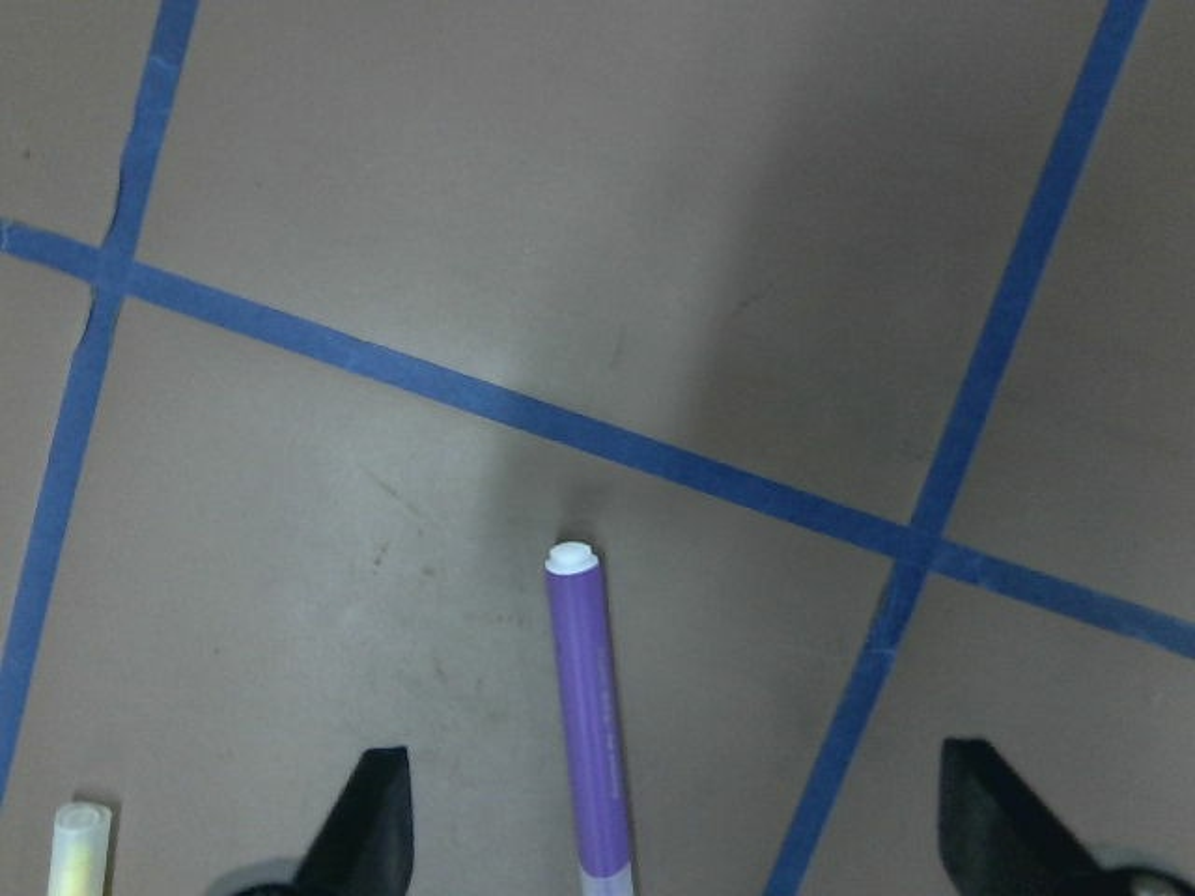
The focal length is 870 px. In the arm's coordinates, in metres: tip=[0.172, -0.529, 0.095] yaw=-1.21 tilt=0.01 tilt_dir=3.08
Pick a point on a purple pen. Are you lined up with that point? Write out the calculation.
Purple pen: at (574, 570)
Going straight down, the gripper lands at: (649, 606)
Error right in the picture ≈ -0.021 m
Error up in the picture ≈ 0.014 m
Picture right, in the arm's axes = (cos(yaw), sin(yaw)) = (cos(-1.21), sin(-1.21)) = (0.353, -0.936)
Picture up, in the arm's axes = (-sin(yaw), cos(yaw)) = (0.936, 0.353)
Move = error right × picture right + error up × picture up = -0.021 × (0.353, -0.936) + 0.014 × (0.936, 0.353) = (0.006, 0.025) m
Target = tip + move = (0.172, -0.529) + (0.006, 0.025) = (0.178, -0.504) m
Length of the move = √(0.006² + 0.025²) = 0.026 m
Lined up (within 0.02 m)? 0.026 ≥ 0.02, so no
